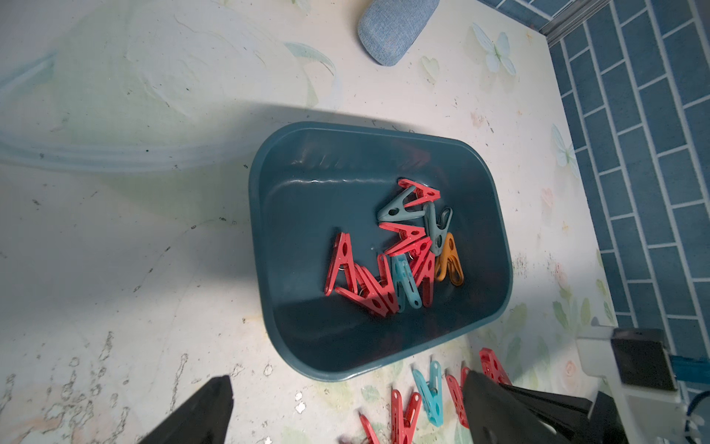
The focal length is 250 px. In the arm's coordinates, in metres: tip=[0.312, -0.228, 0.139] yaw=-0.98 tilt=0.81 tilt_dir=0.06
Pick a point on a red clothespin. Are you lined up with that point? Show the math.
Red clothespin: at (341, 259)
Spot straight below the gripper: (298, 345)
Error right in the image ≈ 0.052 m
Error up in the image ≈ 0.056 m
Image right, in the arm's axes = (cos(yaw), sin(yaw)) = (cos(-0.98), sin(-0.98)) = (0.557, -0.830)
Image up, in the arm's axes = (-sin(yaw), cos(yaw)) = (0.830, 0.557)
Move = error right * image right + error up * image up = 0.052 * (0.557, -0.830) + 0.056 * (0.830, 0.557) = (0.075, -0.012) m
New position = tip + move = (0.312, -0.228) + (0.075, -0.012) = (0.387, -0.240) m
Distance to move = sqrt(0.075^2 + (-0.012)^2) = 0.076 m
Lined up (within 0.02 m)? 0.076 >= 0.02, so no
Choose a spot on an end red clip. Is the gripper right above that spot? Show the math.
End red clip: at (492, 366)
Spot straight below the gripper: (298, 345)
Error right in the image ≈ 0.255 m
Error up in the image ≈ -0.052 m
Image right, in the arm's axes = (cos(yaw), sin(yaw)) = (cos(-0.98), sin(-0.98)) = (0.557, -0.830)
Image up, in the arm's axes = (-sin(yaw), cos(yaw)) = (0.830, 0.557)
Move = error right * image right + error up * image up = 0.255 * (0.557, -0.830) + (-0.052) * (0.830, 0.557) = (0.099, -0.241) m
New position = tip + move = (0.312, -0.228) + (0.099, -0.241) = (0.411, -0.469) m
Distance to move = sqrt(0.099^2 + (-0.241)^2) = 0.261 m
Lined up (within 0.02 m)? 0.261 >= 0.02, so no
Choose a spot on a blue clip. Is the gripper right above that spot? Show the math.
Blue clip: at (403, 278)
Spot straight below the gripper: (298, 345)
Error right in the image ≈ 0.117 m
Error up in the image ≈ 0.042 m
Image right, in the arm's axes = (cos(yaw), sin(yaw)) = (cos(-0.98), sin(-0.98)) = (0.557, -0.830)
Image up, in the arm's axes = (-sin(yaw), cos(yaw)) = (0.830, 0.557)
Move = error right * image right + error up * image up = 0.117 * (0.557, -0.830) + 0.042 * (0.830, 0.557) = (0.100, -0.074) m
New position = tip + move = (0.312, -0.228) + (0.100, -0.074) = (0.412, -0.302) m
Distance to move = sqrt(0.100^2 + (-0.074)^2) = 0.124 m
Lined up (within 0.02 m)? 0.124 >= 0.02, so no
